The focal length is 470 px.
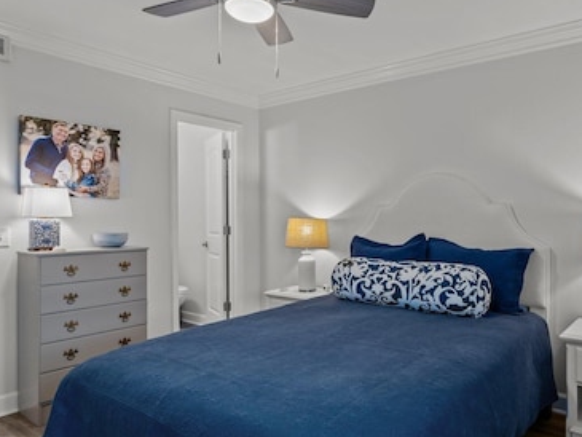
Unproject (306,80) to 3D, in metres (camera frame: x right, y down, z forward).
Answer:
(0.16, -1.23, 4.21)

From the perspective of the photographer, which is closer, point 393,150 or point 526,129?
point 526,129

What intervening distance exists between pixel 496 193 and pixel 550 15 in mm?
1156

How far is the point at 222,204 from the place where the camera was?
5.03 metres

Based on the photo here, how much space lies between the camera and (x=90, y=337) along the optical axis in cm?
335

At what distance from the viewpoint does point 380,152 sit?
12.4 ft

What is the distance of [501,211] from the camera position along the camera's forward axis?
3024 millimetres

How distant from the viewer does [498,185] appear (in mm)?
3083

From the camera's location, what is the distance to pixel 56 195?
3.33 metres

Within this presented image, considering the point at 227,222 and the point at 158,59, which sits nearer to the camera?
the point at 158,59

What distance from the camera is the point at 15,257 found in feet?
11.1

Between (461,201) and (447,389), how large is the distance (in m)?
1.93

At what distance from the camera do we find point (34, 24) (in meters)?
3.27

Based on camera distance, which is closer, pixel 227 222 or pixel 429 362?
pixel 429 362

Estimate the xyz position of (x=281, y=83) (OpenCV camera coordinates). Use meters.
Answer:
(-0.06, -1.23, 4.37)

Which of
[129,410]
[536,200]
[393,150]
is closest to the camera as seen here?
[129,410]

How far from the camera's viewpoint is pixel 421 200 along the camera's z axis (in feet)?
11.3

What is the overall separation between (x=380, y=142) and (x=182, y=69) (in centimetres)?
176

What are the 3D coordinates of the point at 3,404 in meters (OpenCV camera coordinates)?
(-1.79, 1.18, 3.31)

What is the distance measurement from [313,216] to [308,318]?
69.3 inches

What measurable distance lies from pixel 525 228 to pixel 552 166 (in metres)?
0.44

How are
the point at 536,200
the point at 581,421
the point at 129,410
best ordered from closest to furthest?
the point at 129,410
the point at 581,421
the point at 536,200

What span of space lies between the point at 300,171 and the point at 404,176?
1116 millimetres
